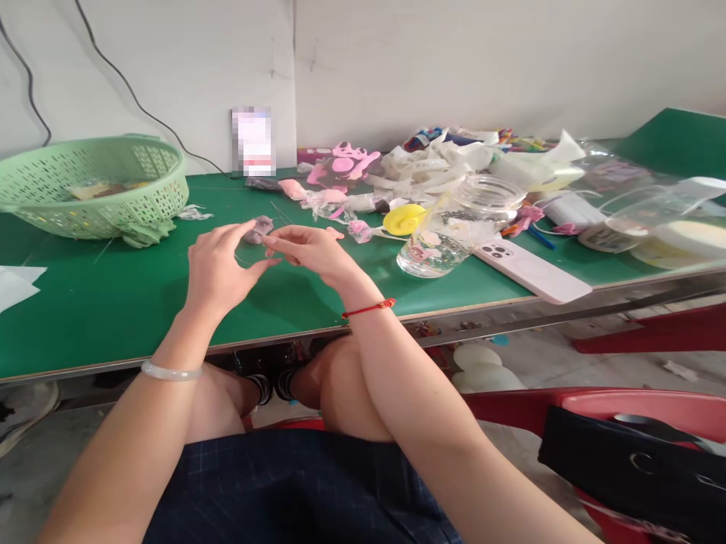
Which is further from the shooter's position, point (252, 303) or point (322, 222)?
point (322, 222)

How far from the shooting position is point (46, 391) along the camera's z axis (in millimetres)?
421

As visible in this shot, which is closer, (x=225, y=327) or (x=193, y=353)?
(x=193, y=353)

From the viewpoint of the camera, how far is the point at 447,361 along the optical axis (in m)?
1.116

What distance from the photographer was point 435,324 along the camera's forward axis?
3.977ft

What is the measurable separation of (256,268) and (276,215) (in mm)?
225

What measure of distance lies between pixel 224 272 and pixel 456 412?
26.8 centimetres

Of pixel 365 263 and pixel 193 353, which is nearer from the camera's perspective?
pixel 193 353

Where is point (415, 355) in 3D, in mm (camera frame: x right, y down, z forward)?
(45, 104, 243)

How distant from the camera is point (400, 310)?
1.142ft

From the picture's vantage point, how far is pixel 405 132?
74.7cm

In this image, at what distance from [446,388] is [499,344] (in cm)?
110.6

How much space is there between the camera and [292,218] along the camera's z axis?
17.26 inches

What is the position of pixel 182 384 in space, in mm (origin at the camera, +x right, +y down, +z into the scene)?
(-165, 140, 184)

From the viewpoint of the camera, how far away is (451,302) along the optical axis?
0.379 meters

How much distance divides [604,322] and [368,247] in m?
1.561

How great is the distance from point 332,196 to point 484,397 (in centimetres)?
61.8

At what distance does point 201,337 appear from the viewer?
0.203 meters

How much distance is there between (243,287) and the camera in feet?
0.797

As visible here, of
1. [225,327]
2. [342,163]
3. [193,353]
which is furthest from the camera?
[342,163]

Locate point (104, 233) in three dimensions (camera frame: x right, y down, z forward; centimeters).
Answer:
(-39.6, -8.3, 28.2)

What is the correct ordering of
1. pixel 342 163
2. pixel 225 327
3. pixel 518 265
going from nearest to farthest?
pixel 225 327 → pixel 518 265 → pixel 342 163

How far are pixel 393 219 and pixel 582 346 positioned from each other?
1369 millimetres
